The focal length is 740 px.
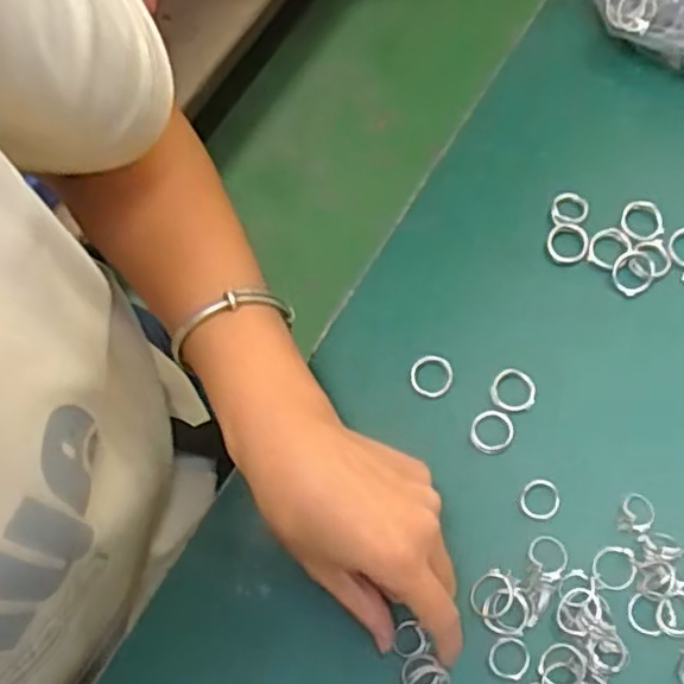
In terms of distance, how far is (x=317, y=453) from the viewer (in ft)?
1.03

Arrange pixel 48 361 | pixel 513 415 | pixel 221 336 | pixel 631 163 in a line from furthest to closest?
pixel 631 163 → pixel 513 415 → pixel 221 336 → pixel 48 361

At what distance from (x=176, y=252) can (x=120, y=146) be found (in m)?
0.05

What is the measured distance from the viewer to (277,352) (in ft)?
1.13

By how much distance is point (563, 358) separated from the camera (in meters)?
0.39

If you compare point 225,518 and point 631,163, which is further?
point 631,163

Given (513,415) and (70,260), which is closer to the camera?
(70,260)

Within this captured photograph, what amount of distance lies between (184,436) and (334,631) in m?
0.17

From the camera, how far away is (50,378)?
248 millimetres

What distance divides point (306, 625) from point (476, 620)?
3.29 inches

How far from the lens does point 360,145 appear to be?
50.74 inches

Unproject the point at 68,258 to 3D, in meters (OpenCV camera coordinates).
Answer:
(-0.089, -0.024, 0.263)

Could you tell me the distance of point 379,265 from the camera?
1.380ft

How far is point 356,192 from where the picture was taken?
1.29 meters

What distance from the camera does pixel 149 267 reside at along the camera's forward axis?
0.36 m

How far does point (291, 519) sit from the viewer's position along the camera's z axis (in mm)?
309

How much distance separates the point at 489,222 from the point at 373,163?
0.88 m

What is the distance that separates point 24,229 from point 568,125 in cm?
31.8

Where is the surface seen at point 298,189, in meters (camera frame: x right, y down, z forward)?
(-0.066, -0.243, 1.335)

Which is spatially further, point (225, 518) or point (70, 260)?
point (225, 518)

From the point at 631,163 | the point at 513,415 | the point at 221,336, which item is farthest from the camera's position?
the point at 631,163

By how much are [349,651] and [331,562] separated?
0.07 meters

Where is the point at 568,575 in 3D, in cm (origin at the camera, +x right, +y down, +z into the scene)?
(11.1, 11.5, 33.8)
